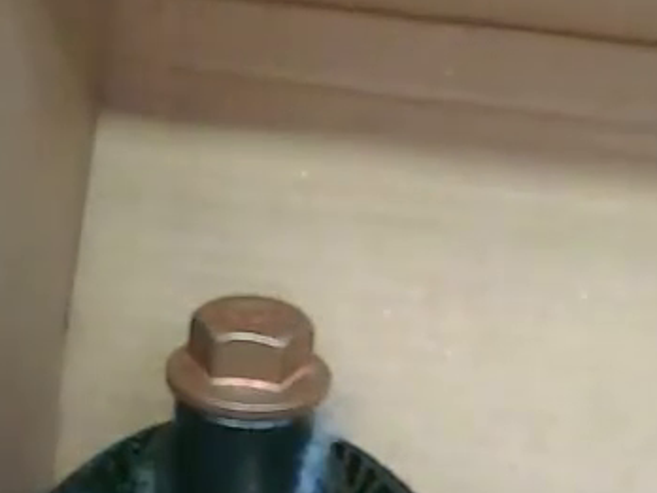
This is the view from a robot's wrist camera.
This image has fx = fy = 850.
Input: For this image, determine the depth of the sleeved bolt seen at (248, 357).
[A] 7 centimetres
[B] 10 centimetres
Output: [B]
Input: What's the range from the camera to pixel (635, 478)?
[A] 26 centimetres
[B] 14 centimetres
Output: [B]
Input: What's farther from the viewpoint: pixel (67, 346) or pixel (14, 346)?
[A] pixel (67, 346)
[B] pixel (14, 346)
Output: [A]
